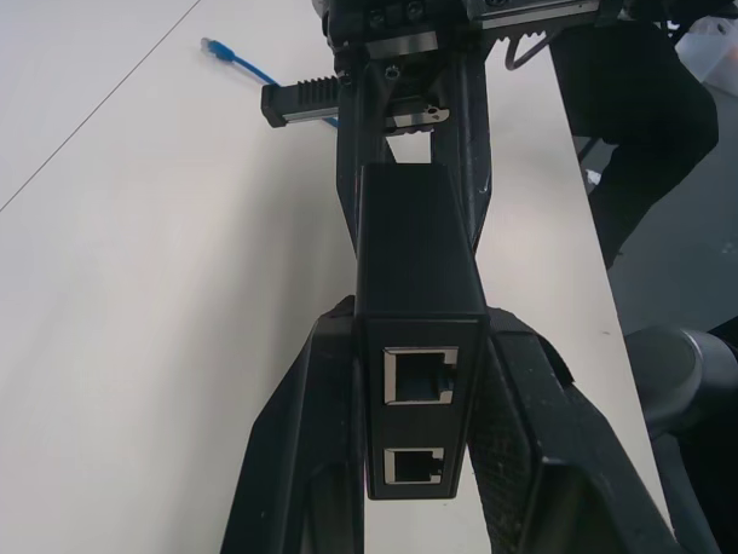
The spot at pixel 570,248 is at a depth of 28.6 centimetres.
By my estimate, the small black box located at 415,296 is 7.4 centimetres from the camera.
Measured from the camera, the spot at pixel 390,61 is 13.5 centimetres away.
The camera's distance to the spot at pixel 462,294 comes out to 7.4 centimetres.
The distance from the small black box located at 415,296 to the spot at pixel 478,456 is 3.0 centimetres.
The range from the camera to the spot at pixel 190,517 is 17.9 centimetres.
